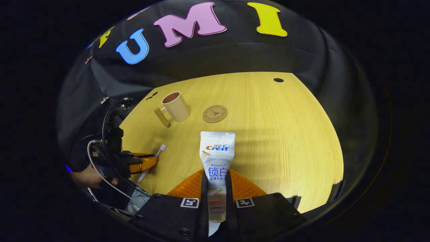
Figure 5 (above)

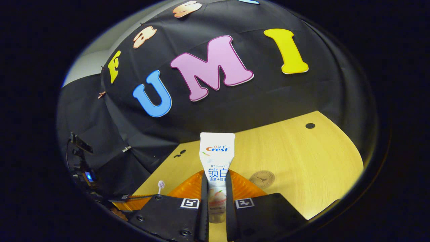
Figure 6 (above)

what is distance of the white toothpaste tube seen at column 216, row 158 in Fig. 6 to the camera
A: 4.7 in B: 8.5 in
A
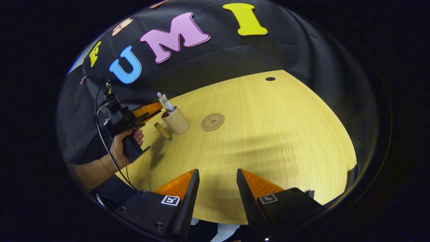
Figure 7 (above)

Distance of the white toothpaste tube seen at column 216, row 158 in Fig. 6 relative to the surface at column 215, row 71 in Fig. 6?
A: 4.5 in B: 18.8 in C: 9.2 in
B
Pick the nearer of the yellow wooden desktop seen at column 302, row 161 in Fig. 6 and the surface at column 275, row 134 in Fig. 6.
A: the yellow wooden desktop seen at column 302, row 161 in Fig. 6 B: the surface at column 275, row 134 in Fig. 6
A
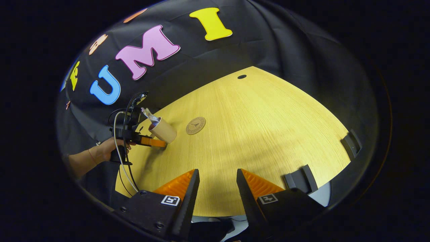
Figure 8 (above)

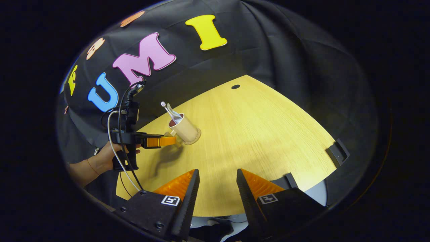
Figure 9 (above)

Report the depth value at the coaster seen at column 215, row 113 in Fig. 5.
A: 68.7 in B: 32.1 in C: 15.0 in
C
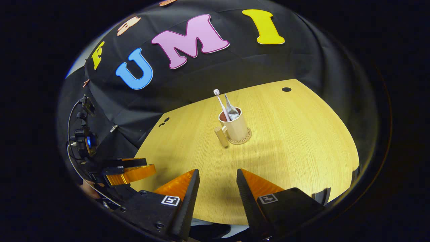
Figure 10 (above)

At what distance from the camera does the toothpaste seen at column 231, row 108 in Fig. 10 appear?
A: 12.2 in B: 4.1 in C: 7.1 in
A
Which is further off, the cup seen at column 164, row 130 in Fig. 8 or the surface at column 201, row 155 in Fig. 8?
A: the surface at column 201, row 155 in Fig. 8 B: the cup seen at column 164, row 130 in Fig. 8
B
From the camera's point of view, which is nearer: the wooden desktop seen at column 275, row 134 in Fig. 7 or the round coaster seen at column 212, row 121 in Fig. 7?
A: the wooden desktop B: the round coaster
A
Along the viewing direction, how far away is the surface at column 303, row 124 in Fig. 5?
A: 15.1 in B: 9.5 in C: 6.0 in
B
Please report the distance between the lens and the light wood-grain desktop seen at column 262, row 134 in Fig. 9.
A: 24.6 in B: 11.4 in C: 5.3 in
B
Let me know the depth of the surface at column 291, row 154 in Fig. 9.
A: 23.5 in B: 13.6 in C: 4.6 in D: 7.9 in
D
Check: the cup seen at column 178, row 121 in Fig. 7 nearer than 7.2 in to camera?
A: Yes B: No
B
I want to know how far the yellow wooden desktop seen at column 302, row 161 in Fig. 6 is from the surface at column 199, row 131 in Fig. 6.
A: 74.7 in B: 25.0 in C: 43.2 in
B
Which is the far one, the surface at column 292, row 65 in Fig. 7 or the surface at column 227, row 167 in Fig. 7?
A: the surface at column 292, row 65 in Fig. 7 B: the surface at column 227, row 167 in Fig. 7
A
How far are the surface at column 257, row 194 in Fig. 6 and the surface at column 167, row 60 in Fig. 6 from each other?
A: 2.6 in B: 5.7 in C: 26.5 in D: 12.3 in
C
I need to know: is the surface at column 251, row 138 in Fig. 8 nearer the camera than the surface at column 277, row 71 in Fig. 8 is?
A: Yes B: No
A
